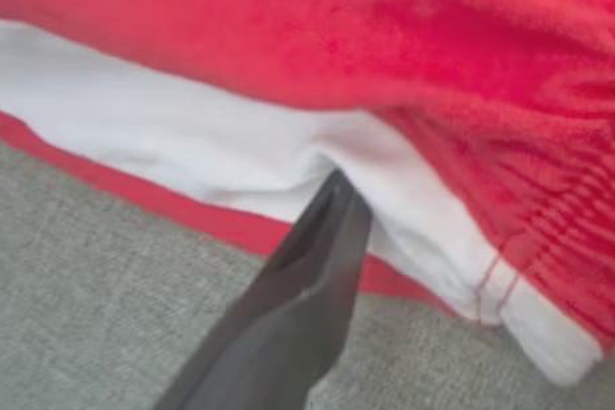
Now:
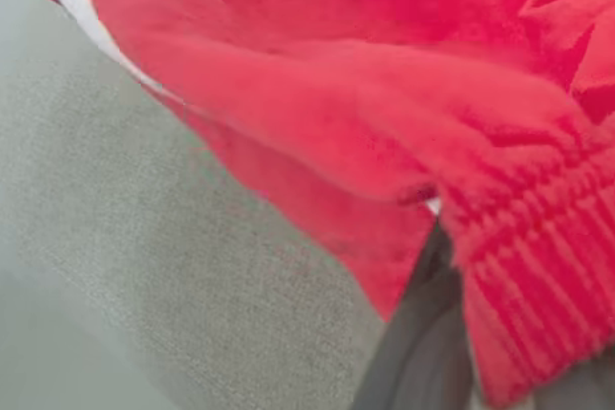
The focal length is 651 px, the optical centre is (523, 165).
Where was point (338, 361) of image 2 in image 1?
out of view
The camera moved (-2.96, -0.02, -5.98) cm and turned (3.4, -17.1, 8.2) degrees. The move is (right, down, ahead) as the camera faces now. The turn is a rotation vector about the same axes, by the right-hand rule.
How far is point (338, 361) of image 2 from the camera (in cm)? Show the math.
Match in image 1: out of view, so can't triangulate
Estimated depth: about 21.8 cm
